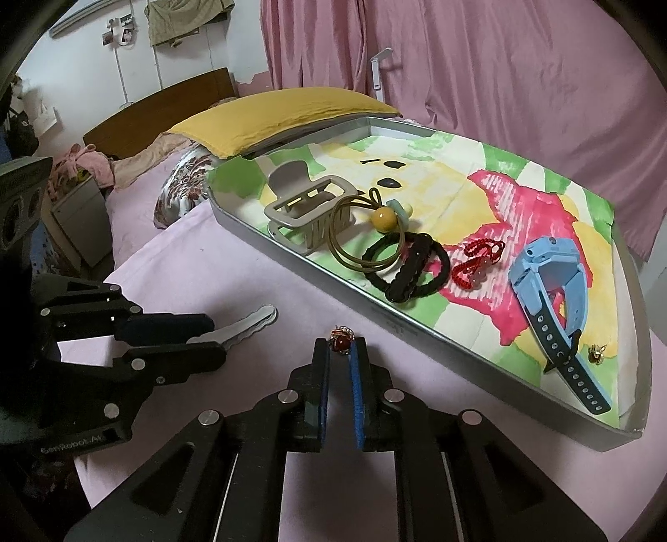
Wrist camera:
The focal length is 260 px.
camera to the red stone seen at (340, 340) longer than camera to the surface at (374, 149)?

no

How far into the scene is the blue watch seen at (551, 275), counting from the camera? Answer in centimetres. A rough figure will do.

roughly 11 centimetres

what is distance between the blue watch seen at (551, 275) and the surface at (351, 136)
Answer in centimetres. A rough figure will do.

roughly 28 centimetres

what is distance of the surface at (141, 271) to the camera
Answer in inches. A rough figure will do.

roughly 7 inches

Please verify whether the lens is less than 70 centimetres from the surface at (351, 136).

yes

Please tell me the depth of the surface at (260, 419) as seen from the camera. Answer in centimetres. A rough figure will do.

roughly 7 centimetres

